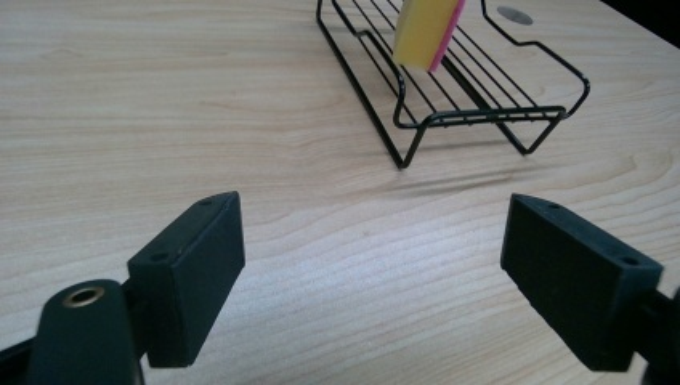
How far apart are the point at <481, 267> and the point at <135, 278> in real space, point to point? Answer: about 6.7 inches
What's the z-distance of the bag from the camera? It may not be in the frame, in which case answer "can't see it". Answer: can't see it
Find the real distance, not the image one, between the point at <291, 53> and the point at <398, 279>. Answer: about 7.9 inches
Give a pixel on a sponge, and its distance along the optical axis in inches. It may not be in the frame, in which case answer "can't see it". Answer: <429, 29>, 8.4 inches
